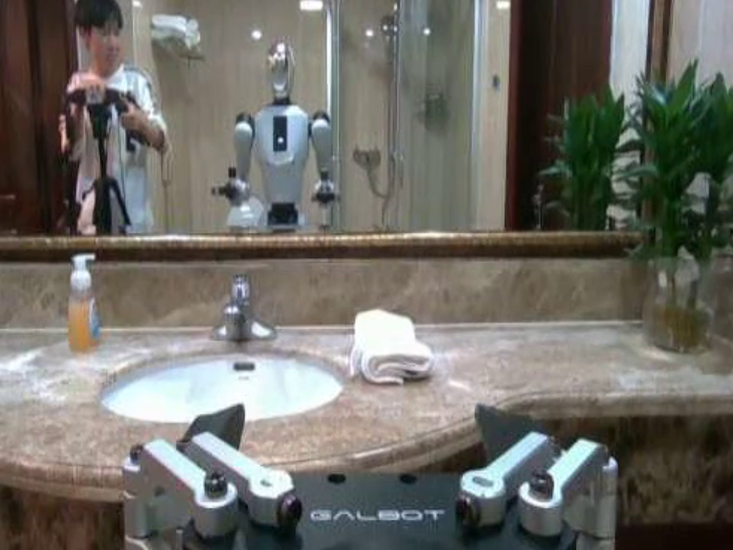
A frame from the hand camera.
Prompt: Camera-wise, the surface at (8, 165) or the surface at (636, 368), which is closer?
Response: The surface at (636, 368)

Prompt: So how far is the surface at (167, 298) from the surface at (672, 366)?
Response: Around 1.092 metres

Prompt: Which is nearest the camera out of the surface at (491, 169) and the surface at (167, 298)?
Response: The surface at (167, 298)

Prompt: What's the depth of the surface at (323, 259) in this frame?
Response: Around 1.155 metres

